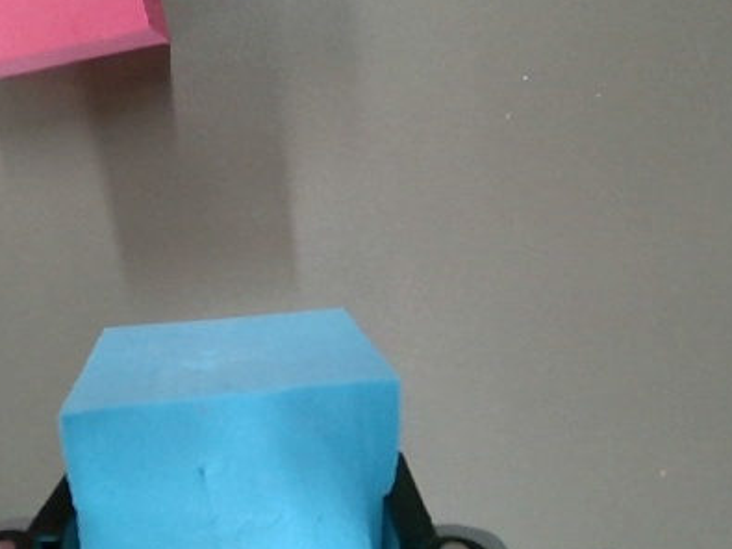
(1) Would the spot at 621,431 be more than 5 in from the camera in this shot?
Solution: Yes
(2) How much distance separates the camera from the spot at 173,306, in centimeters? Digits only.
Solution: 26.7
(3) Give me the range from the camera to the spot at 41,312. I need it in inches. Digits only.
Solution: 10.2
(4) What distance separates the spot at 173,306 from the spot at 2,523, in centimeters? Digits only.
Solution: 11.4
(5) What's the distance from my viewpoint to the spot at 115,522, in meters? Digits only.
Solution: 0.126
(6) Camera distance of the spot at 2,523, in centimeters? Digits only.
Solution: 27.7
